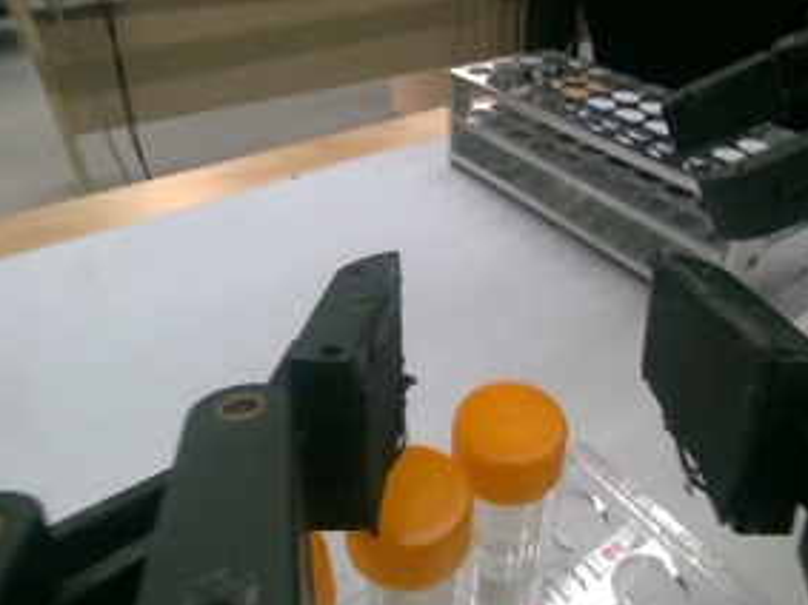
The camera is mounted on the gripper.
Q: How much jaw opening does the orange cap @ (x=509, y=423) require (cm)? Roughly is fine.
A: 2 cm
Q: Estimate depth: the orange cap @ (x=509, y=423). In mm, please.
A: 111 mm
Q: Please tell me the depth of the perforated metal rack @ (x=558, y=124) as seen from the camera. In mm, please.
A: 366 mm
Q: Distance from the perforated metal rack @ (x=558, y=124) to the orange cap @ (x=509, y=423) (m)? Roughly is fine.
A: 0.29 m
